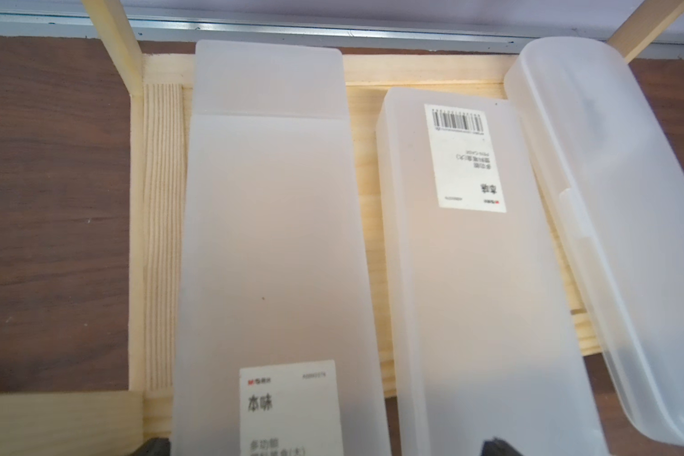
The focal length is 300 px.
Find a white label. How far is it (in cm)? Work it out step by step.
Position in the image: (462, 150)
Opposite edges: (457, 107), (472, 209)
Apparent size = √((472 − 457)² + (209 − 107)²) = 103 px
Physical size ≈ 5.3 cm
Distance = focal length × physical size ÷ apparent size = 300 × 5.3 ÷ 103 = 15.4 cm
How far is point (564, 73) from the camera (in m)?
0.18
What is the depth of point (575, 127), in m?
0.17
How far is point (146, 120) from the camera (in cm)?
16.3
